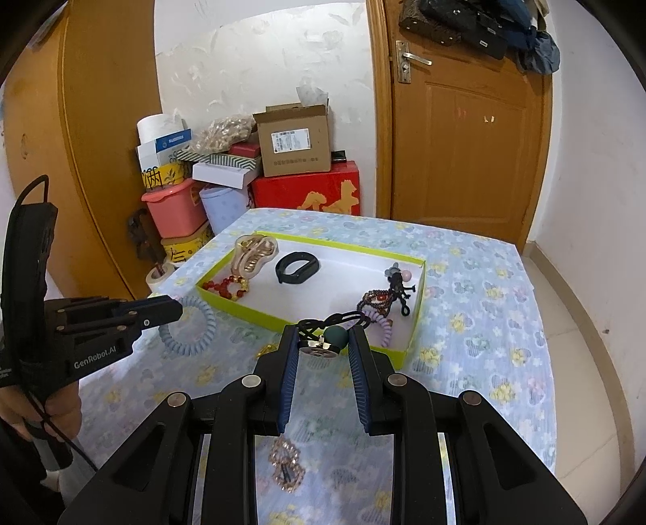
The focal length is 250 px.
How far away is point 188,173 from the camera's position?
2.638 feet

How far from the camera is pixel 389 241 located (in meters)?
0.412

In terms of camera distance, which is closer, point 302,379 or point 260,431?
point 260,431

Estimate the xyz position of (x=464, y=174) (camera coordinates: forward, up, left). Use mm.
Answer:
(902, 422, -631)

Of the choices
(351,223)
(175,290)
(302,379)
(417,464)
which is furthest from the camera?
(351,223)

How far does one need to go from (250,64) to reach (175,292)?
0.931 m

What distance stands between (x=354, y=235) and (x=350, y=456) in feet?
1.140

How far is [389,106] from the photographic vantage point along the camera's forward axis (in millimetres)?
784

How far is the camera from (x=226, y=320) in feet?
0.986

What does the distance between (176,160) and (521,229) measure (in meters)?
1.680

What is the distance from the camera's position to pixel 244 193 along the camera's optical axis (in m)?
0.841

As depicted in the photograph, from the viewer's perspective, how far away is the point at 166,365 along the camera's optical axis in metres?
0.243

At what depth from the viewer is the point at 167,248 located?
874mm

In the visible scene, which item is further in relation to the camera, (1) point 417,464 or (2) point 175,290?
(2) point 175,290

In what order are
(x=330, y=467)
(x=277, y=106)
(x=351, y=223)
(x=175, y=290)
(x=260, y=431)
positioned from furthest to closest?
(x=277, y=106) → (x=351, y=223) → (x=175, y=290) → (x=330, y=467) → (x=260, y=431)

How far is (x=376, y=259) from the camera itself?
0.344m

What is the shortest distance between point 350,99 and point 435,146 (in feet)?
1.270

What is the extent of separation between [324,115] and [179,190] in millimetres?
575

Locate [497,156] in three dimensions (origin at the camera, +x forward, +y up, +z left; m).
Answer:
(0.820, 0.515, -0.789)

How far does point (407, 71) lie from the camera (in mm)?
653

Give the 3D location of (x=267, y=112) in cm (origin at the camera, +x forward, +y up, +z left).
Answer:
(68.6, 51.9, 17.9)

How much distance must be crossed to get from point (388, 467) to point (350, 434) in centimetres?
4.7

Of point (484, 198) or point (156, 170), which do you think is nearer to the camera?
point (156, 170)
